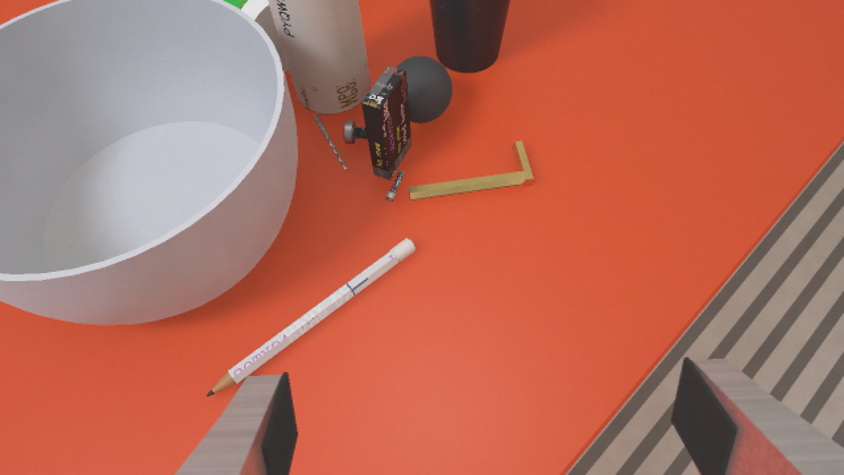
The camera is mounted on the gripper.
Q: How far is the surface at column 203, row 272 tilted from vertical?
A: Roughly 7 deg.
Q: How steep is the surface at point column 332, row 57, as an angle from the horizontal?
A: Roughly 90 deg.
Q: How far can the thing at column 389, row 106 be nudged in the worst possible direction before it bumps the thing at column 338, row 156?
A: Roughly 1.7 cm.
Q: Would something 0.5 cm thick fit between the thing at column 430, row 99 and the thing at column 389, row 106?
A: Yes.
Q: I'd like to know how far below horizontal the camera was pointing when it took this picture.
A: Roughly 59 deg.
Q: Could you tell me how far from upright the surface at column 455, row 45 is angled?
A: Roughly 5 deg.
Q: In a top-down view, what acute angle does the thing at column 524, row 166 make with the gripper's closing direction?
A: Roughly 6 deg.
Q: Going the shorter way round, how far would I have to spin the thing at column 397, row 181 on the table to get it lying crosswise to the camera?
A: Roughly 70 deg.
